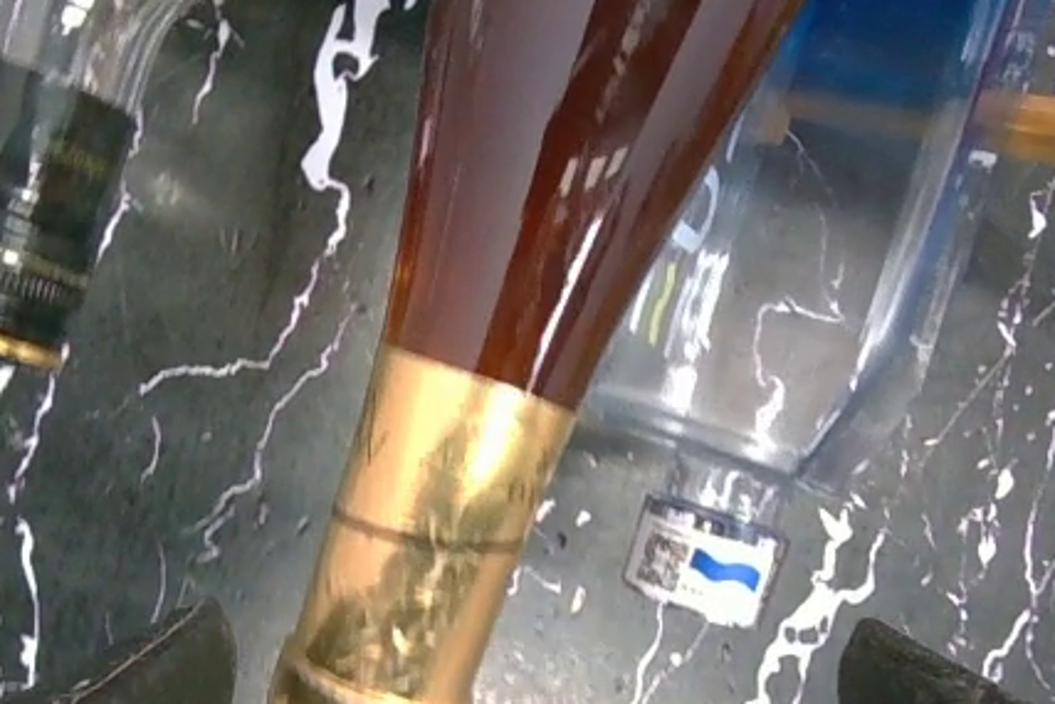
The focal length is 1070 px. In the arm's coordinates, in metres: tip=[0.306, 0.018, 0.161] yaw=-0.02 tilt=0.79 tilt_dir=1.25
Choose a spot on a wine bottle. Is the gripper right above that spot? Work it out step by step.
Wine bottle: pixel (611, 3)
Going straight down, the gripper lands at: (518, 626)
Error right in the image ≈ 0.007 m
Error up in the image ≈ 0.081 m
Image right, in the arm's axes = (cos(yaw), sin(yaw)) = (cos(-0.02), sin(-0.02)) = (1.000, -0.020)
Image up, in the arm's axes = (-sin(yaw), cos(yaw)) = (0.020, 1.000)
Move = error right · image right + error up · image up = 0.007 · (1.000, -0.020) + 0.081 · (0.020, 1.000) = (0.009, 0.081) m
New position = tip + move = (0.306, 0.018) + (0.009, 0.081) = (0.315, 0.099) m
Length of the move = √(0.009² + 0.081²) = 0.081 m
Lined up (within 0.02 m)? 0.081 ≥ 0.02, so no
